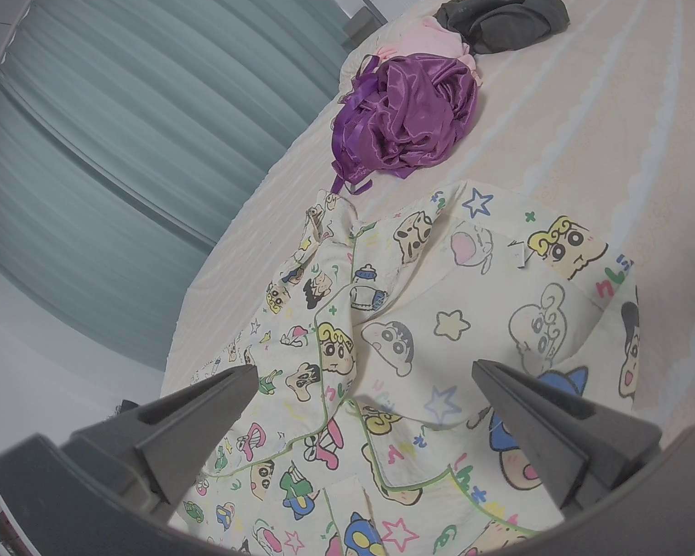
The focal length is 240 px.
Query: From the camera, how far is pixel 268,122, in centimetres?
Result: The depth is 118.6 cm.
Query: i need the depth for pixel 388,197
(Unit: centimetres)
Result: That's 26.9 cm.
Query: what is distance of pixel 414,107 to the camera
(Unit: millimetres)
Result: Roughly 218 mm.
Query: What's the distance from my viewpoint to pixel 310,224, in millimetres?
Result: Around 346 mm.
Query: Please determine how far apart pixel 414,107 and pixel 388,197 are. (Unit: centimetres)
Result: Best guess: 11.1 cm.
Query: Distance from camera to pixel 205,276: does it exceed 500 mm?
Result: Yes.
